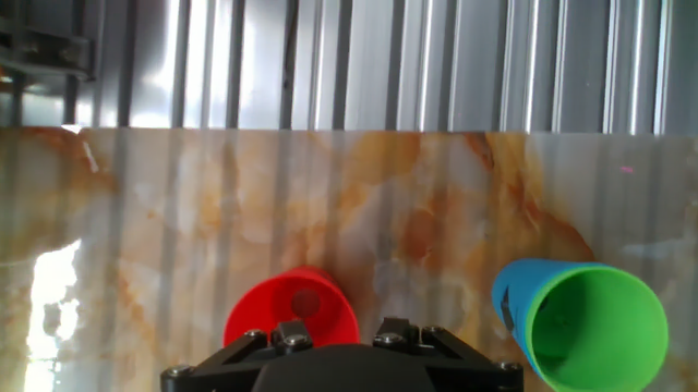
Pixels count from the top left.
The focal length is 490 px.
What is the distance between the camera and the point at (x=257, y=74)?
1. 11.0cm
2. 6.0cm
3. 36.8cm
4. 20.1cm
3
Judge whether the point at (x=97, y=253) lies more than 15cm away from the camera.
1. Yes
2. No
1
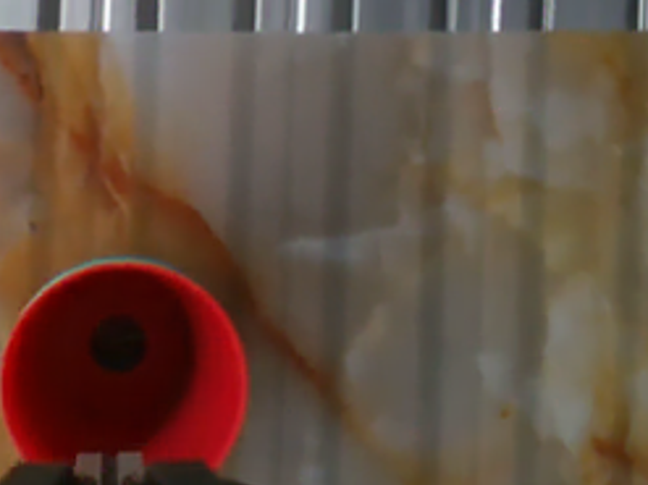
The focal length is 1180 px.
What is the distance between the camera and the point at (x=405, y=481)?
1. 44.1cm
2. 64.3cm
3. 93.7cm
1
Judge whether the point at (x=300, y=245) lies more than 80cm away from the camera.
1. Yes
2. No
2
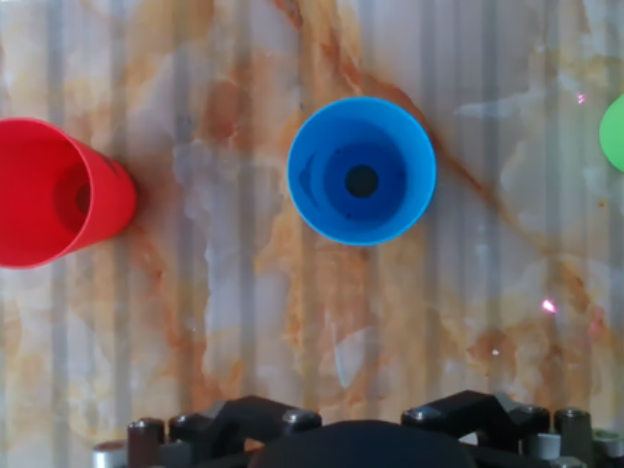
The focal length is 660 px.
What is the distance between the camera and the point at (x=367, y=163)?
1. 74.0cm
2. 23.8cm
3. 13.5cm
4. 41.9cm
4
Judge whether the point at (x=415, y=39) lies more than 30cm away from the camera.
1. Yes
2. No
1
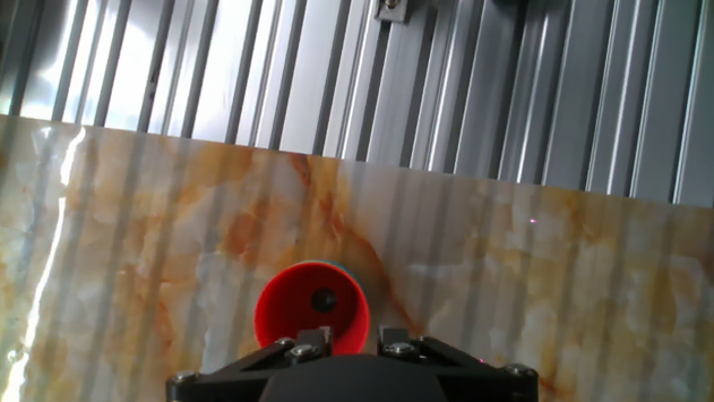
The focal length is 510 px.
What is the distance between the camera and the point at (x=200, y=144)?
1. 46.1cm
2. 75.6cm
3. 28.1cm
1
Judge whether the point at (x=452, y=145) lies more than 60cm away from the camera.
1. No
2. Yes
1
